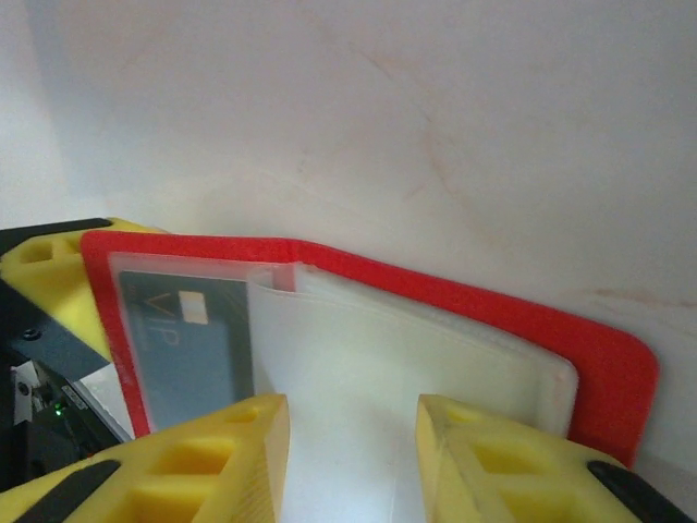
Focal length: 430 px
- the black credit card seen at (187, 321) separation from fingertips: 6.7 centimetres
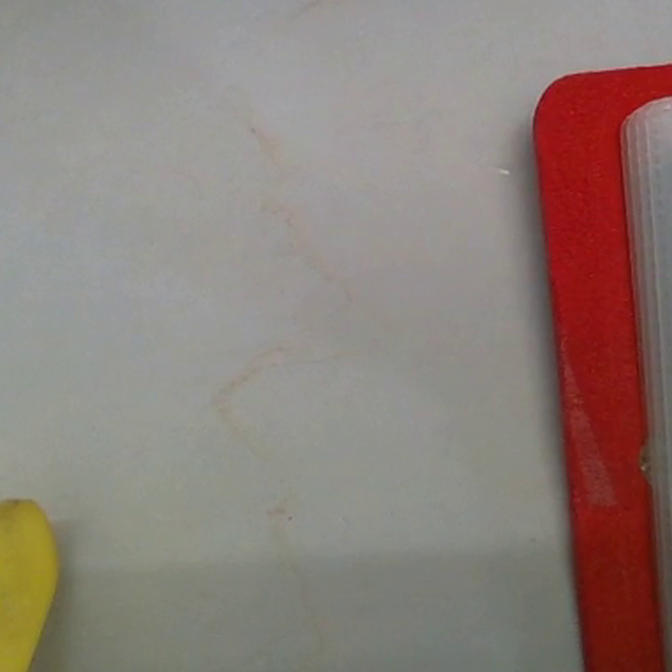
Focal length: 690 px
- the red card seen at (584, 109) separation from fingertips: 6.3 centimetres
